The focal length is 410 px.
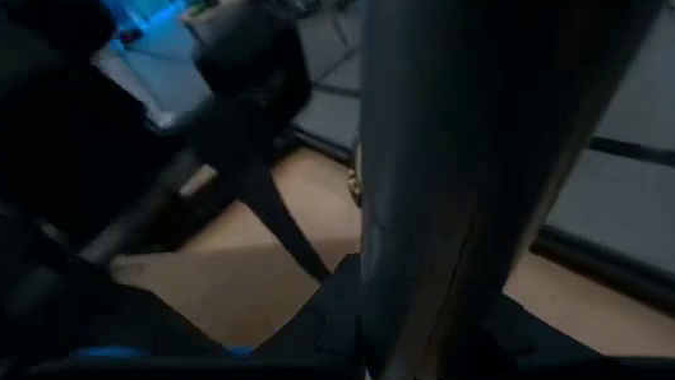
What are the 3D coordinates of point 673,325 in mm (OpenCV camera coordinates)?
(212, 86, 246)

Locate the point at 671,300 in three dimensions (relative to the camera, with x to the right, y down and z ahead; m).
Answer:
(0.220, 0.073, 0.256)

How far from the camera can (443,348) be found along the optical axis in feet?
0.22

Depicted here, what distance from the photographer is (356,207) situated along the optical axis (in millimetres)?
462

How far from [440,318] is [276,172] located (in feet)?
1.74

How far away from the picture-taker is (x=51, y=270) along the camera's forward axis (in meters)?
0.15

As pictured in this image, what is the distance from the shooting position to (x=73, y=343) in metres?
0.16

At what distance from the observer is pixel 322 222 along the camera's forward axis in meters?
0.47

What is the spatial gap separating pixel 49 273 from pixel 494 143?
169mm

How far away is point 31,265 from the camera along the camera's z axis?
153mm

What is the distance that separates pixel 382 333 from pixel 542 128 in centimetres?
4.3

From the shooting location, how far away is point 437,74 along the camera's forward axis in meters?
0.04

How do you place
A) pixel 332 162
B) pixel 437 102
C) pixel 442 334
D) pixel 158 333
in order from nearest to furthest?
1. pixel 437 102
2. pixel 442 334
3. pixel 158 333
4. pixel 332 162

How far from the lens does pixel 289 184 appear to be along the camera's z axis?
55.2 cm

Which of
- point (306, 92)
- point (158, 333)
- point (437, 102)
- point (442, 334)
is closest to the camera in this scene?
point (437, 102)

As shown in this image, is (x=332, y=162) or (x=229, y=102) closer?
(x=229, y=102)

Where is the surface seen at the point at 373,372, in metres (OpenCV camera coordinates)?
(0.007, 0.035, 0.078)

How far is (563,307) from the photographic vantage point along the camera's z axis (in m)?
0.28

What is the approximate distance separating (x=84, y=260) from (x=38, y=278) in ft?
0.05

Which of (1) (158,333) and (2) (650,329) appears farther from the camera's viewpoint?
(2) (650,329)

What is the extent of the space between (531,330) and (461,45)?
50 mm

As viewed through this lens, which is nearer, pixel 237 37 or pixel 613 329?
pixel 237 37

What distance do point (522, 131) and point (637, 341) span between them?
28.9cm
